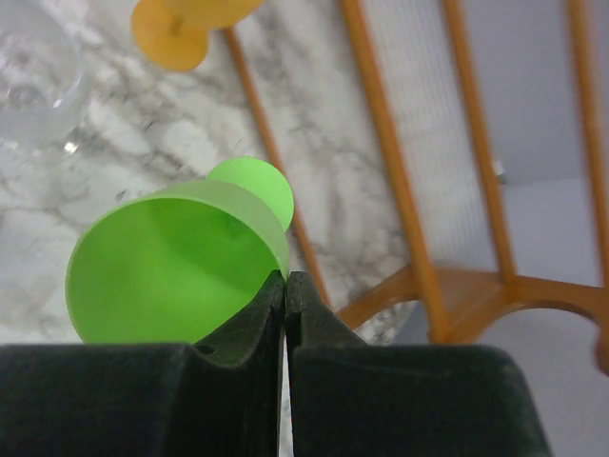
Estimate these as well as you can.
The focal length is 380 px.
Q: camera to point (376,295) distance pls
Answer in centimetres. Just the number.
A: 51.2
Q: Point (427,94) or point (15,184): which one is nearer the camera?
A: point (15,184)
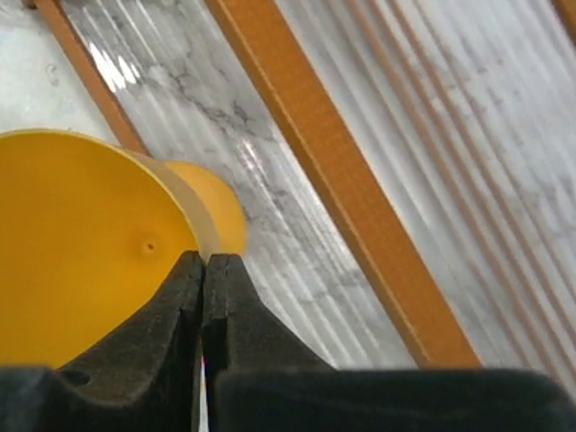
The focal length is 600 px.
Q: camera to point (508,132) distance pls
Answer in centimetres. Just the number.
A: 41.3
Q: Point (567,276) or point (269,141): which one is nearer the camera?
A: point (269,141)
